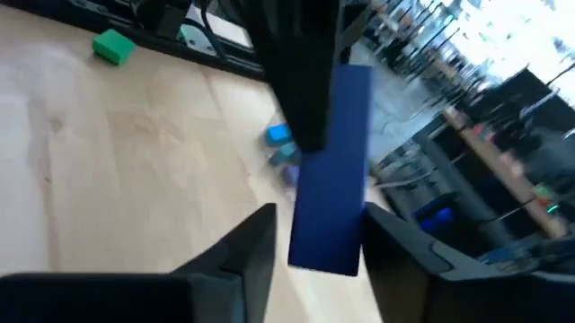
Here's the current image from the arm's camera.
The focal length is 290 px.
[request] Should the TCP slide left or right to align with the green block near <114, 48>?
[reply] left
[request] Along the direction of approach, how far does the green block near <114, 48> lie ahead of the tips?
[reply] 9.5 in
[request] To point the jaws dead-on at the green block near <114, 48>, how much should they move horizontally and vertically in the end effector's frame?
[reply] left 8.0 in, up 2.5 in
